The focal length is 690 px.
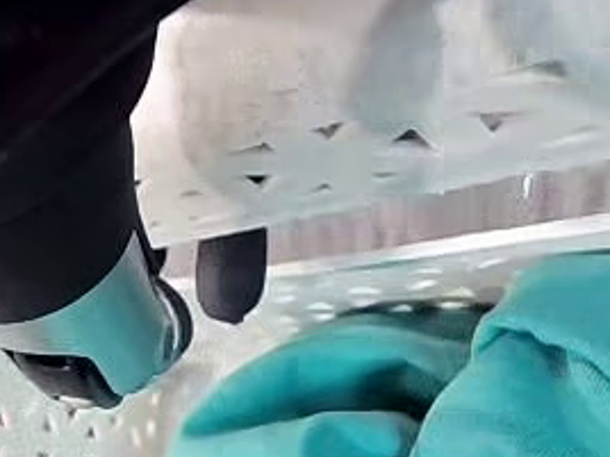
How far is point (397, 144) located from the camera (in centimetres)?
9.0

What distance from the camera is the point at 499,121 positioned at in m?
0.086

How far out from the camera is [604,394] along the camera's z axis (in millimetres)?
122

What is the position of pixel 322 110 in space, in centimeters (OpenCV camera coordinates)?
(0.2, -1.4, 8.5)

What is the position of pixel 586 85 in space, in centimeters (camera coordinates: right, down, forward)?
(2.8, -1.5, 8.1)

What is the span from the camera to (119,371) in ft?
0.295

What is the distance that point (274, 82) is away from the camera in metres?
0.083

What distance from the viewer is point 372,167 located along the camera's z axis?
0.094 meters

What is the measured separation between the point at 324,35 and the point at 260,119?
0.046 feet

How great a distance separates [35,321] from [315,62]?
43 millimetres

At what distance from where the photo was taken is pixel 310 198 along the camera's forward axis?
10.4 centimetres

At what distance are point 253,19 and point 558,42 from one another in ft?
0.099

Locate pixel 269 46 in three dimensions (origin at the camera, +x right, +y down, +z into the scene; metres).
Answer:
(-0.004, -0.021, 0.079)

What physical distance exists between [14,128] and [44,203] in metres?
0.011

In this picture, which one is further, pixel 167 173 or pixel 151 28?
pixel 167 173

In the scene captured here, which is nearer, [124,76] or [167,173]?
[124,76]

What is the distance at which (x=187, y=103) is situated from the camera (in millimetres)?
87

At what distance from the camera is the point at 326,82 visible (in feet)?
0.270

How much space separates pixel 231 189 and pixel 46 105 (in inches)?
2.06
